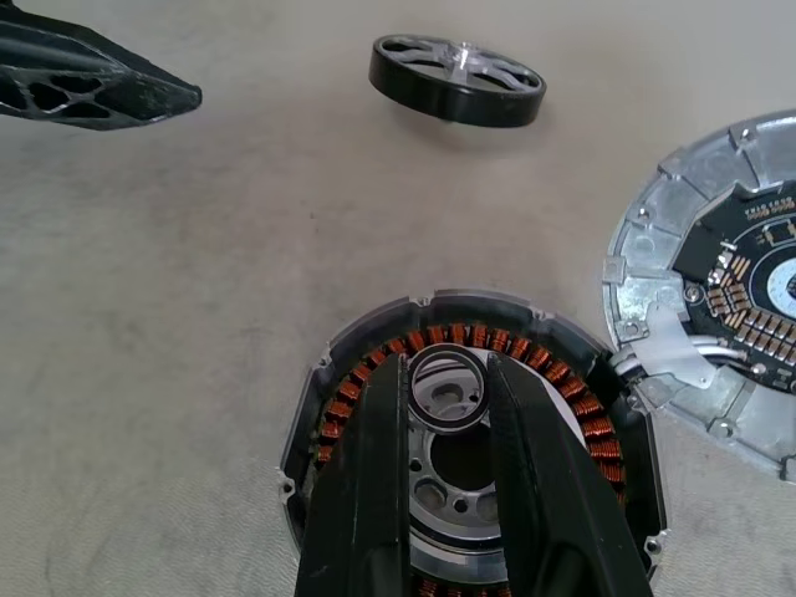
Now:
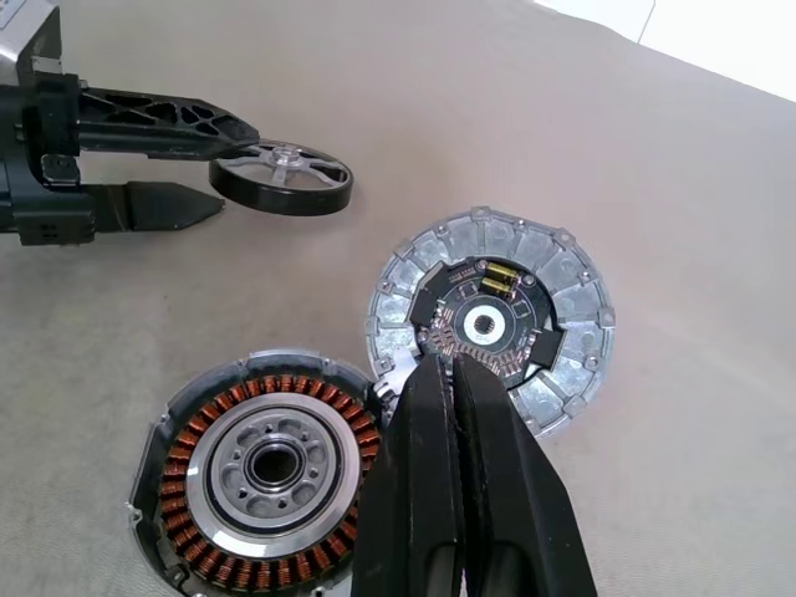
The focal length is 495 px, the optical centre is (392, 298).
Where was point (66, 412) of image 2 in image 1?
[200, 339]
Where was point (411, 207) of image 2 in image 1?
[614, 130]
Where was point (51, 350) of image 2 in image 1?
[186, 264]
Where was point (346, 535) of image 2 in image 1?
hidden
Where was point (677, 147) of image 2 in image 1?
out of view
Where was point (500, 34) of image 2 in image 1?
out of view
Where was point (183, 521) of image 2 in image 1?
hidden
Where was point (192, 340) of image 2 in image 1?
[346, 269]
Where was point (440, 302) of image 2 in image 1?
[728, 247]
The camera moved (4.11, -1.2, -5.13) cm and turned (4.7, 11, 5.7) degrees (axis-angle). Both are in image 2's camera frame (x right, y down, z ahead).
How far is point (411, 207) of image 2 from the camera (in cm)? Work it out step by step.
Match in image 1: (614, 130)
Lens distortion: small
Corrected for the turn = (614, 130) rotated by (-4.7, -11, -5.7) degrees = (490, 168)
Shift in x = 490 - 411 = 79 px
Pixels from centre = 490 - 392 = 98 px
Depth = (focal length * move right - pixels from centre * move ahead) / shift = (495 * 4.11 - 98 * (-5.13)) / 79 = (2034.45 - (-502.74)) / 79 = 2537.19 / 79 = 32.1 cm
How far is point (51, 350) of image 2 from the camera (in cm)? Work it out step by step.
Match in image 1: (186, 264)
Lens distortion: small
Corrected for the turn = (186, 264) rotated by (-4.7, -11, -5.7) degrees = (63, 331)
Shift in y = 331 - 350 = -19 px
Pixels from centre = 331 - 298 = 33 px
Depth = (focal length * move down - pixels from centre * move ahead) / shift = (495 * (-1.2) - 33 * (-5.13)) / (-19) = (-594 - (-169.29)) / (-19) = -424.71 / (-19) = 22.4 cm
